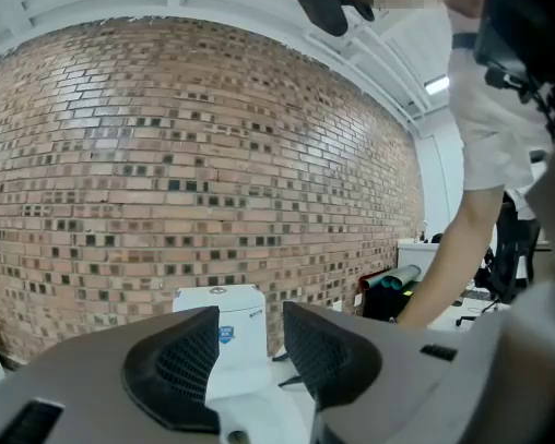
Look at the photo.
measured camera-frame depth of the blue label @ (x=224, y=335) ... 49.5 centimetres
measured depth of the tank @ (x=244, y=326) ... 53.3 centimetres
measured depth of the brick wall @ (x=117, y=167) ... 48.3 centimetres
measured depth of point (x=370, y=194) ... 132.7 centimetres
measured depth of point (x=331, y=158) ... 109.6 centimetres
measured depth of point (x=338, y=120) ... 118.5 centimetres
